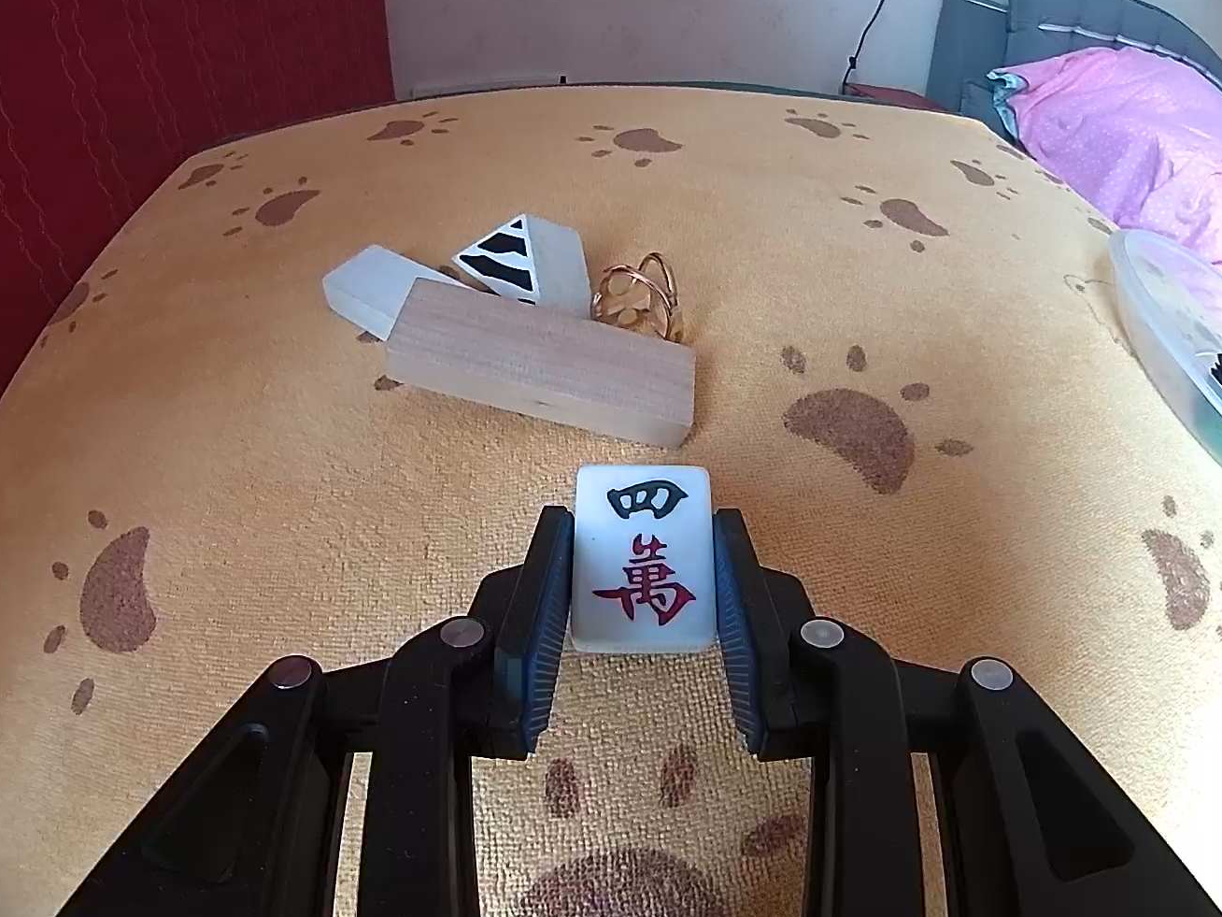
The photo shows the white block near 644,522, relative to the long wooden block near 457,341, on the right.
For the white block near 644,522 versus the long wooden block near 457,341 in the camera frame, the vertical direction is down.
